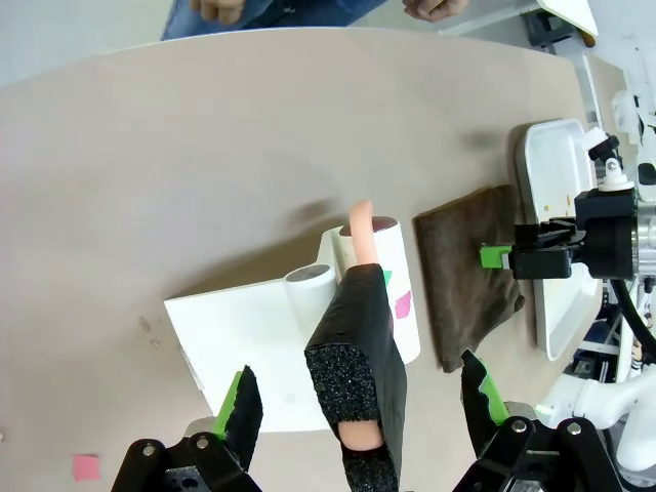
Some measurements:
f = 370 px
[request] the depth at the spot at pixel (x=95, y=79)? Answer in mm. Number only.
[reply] 181
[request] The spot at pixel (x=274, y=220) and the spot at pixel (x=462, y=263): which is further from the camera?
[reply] spot at pixel (x=462, y=263)
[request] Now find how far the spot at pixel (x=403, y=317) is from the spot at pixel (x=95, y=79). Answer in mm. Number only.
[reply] 256
